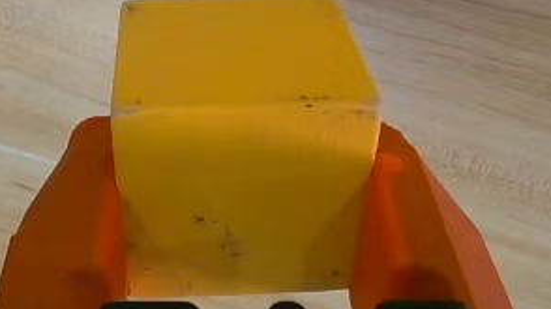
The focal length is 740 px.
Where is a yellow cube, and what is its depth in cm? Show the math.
Pixel: (244, 96)
Edge pixels: (115, 149), (375, 140)
Size in pixels = √((375 − 115)² + (149 − 140)²) = 260 px
True size ≈ 4.2 cm
Distance = focal length × true size / size in pixels = 740 × 4.2 / 260 = 12.0 cm
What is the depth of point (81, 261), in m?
0.103
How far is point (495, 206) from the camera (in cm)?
24.6
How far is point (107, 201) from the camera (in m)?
0.117
